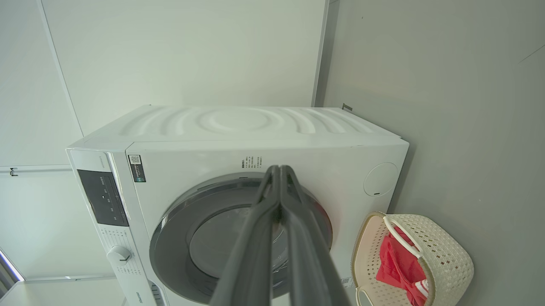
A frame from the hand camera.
1. Is point (88, 74) nearer than 40cm to the camera or not? True or false?
False
2. Give the depth of point (70, 208) relative to the camera.
101.6cm
3. Estimate the camera's range to point (191, 293).
58.4cm
4. Verify: point (415, 91) has smaller depth from the camera than point (331, 83). True or false?
True
5. Please tell me the depth of point (363, 286) as seen from the camera.
56.6cm
